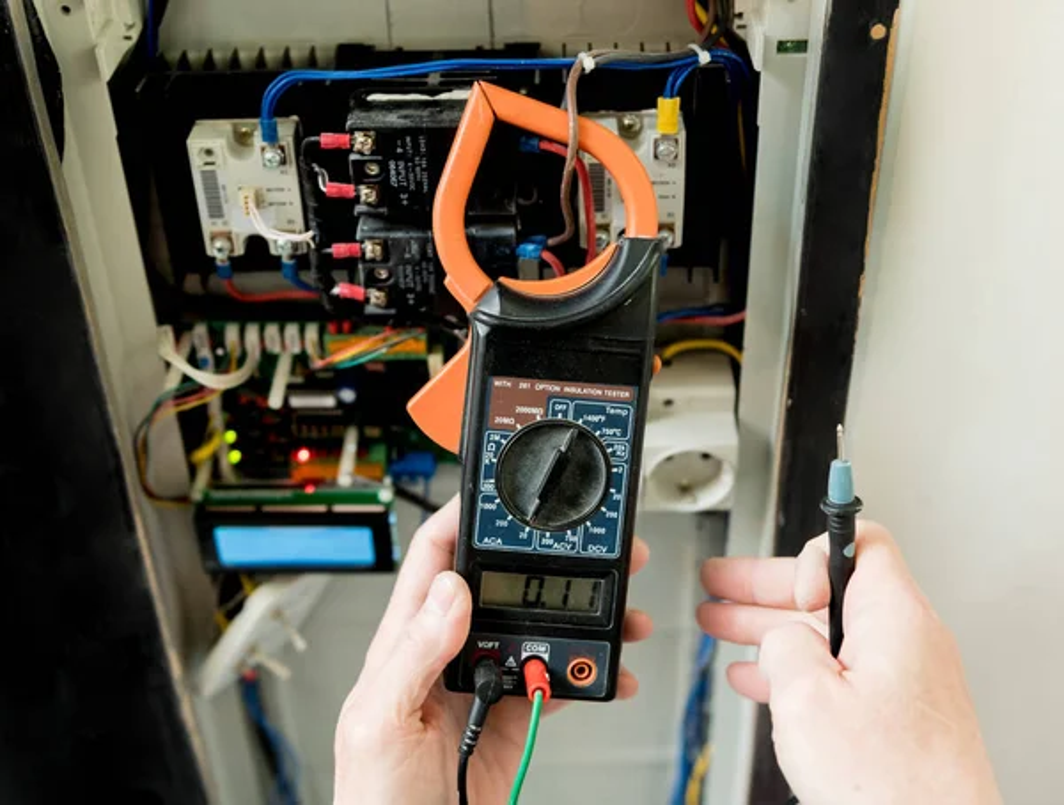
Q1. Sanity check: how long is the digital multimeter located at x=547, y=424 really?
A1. My estimate is 8.5 inches.

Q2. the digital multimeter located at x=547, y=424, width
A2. I'd estimate 3.3 inches.

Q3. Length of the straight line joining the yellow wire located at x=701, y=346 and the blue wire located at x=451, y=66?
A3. About 7.1 inches, straight-line.

